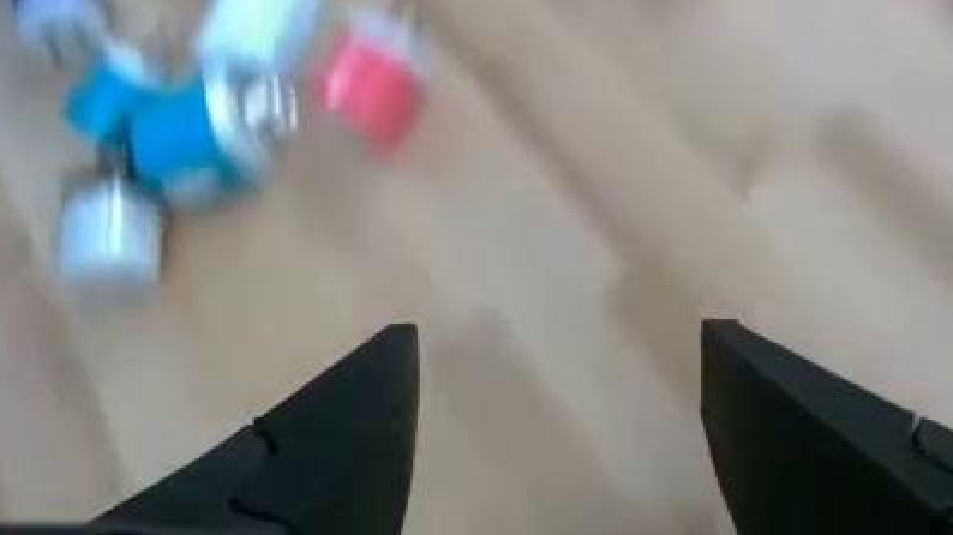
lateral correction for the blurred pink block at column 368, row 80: left
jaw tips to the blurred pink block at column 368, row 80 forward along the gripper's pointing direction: 17 centimeters
